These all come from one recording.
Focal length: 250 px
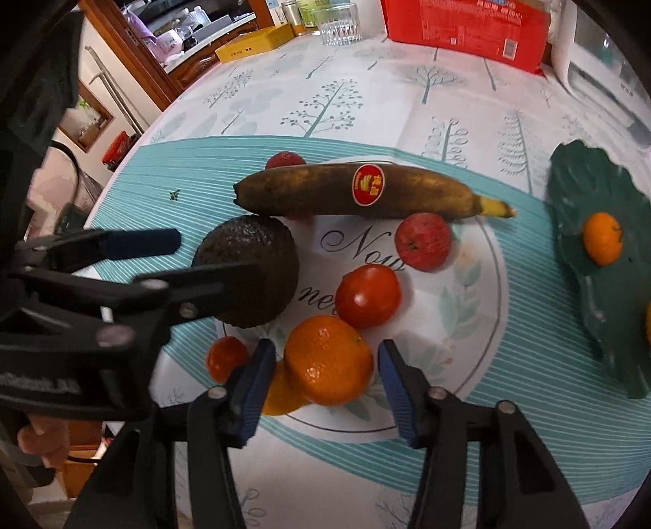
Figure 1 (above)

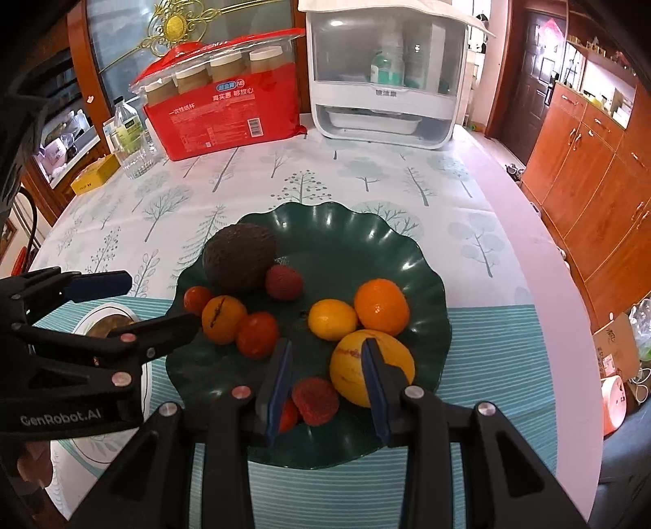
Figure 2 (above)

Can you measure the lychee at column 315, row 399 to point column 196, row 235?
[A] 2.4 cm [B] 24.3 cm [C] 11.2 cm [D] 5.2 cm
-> [B] 24.3 cm
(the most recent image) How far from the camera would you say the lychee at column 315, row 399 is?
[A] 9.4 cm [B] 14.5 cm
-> [B] 14.5 cm
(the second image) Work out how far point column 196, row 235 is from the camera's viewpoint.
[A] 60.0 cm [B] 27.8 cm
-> [B] 27.8 cm
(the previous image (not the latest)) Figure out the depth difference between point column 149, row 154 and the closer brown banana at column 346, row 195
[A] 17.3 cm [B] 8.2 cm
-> [A] 17.3 cm
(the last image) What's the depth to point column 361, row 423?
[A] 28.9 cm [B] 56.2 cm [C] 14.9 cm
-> [C] 14.9 cm
